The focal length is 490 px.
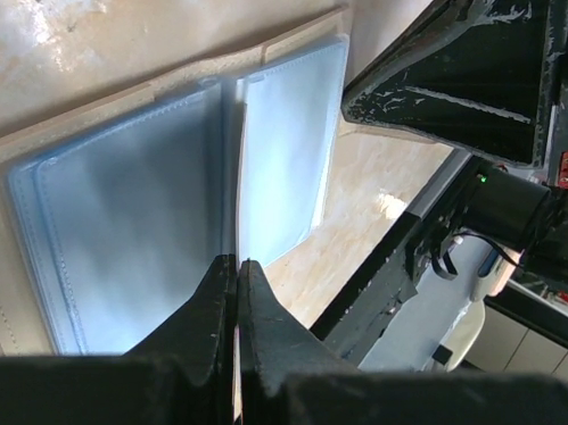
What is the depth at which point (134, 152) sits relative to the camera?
5.42 inches

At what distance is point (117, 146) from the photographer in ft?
0.43

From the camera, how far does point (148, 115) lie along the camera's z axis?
0.14 m

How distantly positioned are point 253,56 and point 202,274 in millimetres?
83

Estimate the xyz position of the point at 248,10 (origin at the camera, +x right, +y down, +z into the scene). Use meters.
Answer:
(-0.011, -0.063, 0.152)

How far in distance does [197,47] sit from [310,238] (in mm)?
145

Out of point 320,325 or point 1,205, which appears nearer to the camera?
point 1,205

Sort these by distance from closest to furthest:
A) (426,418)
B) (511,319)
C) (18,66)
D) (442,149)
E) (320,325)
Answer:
(426,418) → (18,66) → (320,325) → (442,149) → (511,319)

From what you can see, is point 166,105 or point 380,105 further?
point 380,105

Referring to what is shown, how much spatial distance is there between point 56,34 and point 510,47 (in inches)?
5.32

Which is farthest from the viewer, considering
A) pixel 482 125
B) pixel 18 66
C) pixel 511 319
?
pixel 511 319

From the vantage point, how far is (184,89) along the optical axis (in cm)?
14.4

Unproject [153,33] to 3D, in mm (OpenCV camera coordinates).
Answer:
(-35, -47, 127)

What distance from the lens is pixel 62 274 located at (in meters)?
0.14

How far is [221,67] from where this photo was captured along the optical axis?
15.1 cm

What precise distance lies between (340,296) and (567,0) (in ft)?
0.91

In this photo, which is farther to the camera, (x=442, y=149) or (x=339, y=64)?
(x=442, y=149)

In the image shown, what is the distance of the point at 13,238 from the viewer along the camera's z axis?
0.12 metres

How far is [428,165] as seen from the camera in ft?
1.24

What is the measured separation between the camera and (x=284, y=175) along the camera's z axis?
7.94 inches

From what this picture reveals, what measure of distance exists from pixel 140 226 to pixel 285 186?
7.1 centimetres

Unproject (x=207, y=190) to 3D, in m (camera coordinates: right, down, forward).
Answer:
(-0.027, -0.008, 0.171)

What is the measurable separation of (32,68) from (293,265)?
7.21 inches
